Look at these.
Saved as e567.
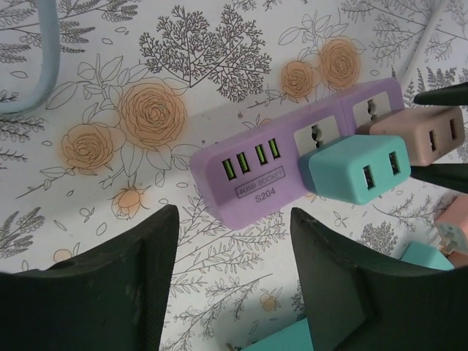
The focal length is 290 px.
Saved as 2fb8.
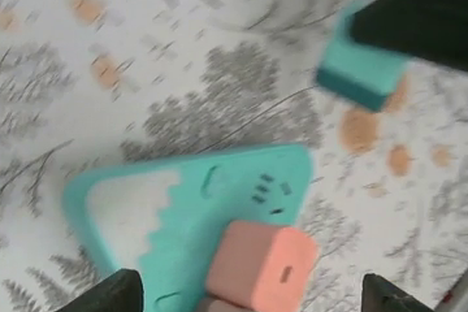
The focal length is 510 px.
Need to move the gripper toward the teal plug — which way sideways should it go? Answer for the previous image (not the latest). Right.
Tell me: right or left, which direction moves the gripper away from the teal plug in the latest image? Left.
